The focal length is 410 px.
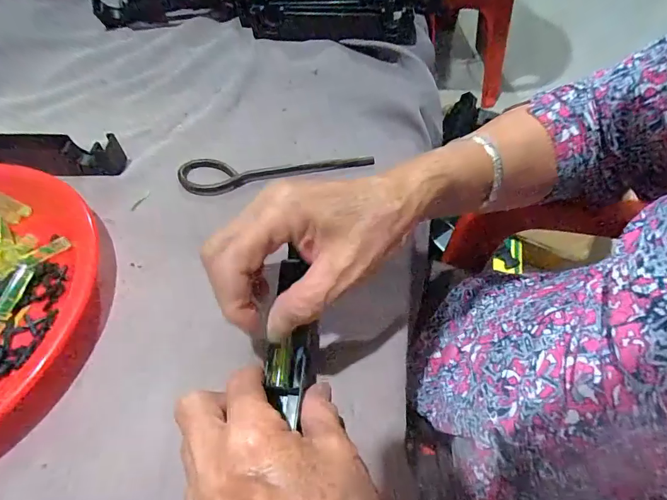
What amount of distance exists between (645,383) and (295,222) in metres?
0.180

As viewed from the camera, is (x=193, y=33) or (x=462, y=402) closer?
(x=462, y=402)

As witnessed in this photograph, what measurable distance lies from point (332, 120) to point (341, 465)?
1.096 feet

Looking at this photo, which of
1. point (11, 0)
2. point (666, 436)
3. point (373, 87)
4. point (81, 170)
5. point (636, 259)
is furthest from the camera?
point (11, 0)

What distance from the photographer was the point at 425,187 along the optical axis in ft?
0.763

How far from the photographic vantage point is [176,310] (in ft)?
0.932

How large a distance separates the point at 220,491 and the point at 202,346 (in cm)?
12.0

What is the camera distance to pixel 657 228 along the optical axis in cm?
21.4

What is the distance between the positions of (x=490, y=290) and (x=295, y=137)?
0.245 metres

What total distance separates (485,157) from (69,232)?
31.7 cm

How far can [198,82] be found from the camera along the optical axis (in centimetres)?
44.3

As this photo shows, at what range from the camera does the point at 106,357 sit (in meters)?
0.267

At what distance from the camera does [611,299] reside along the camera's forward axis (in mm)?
227

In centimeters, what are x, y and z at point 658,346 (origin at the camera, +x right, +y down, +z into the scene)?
(15.2, 4.5, 19.1)

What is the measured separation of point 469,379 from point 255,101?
1.122 ft

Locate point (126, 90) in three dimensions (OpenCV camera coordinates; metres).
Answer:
(-0.222, -0.170, 0.435)

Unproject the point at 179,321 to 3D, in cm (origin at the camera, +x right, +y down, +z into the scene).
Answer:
(-10.6, 4.9, 27.9)

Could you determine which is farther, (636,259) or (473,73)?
(473,73)

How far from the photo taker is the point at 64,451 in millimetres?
242

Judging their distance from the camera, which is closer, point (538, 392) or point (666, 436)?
point (666, 436)

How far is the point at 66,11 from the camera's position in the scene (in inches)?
21.43

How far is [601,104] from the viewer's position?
0.291 m

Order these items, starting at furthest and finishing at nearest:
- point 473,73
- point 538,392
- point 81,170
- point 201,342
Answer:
point 473,73, point 81,170, point 201,342, point 538,392
